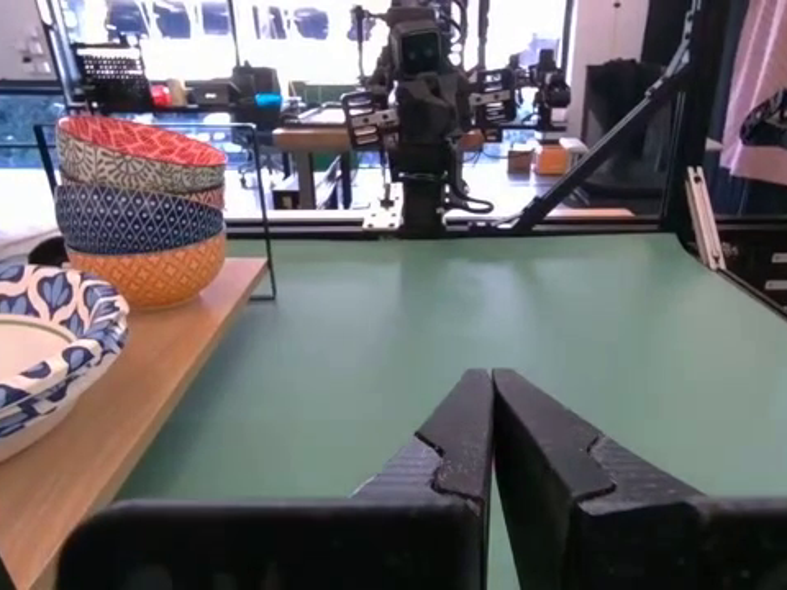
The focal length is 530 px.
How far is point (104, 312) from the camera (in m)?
0.30
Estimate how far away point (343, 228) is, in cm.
78.0
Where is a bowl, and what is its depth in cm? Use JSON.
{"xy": [115, 220], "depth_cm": 39.0}
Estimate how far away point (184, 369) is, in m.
0.36
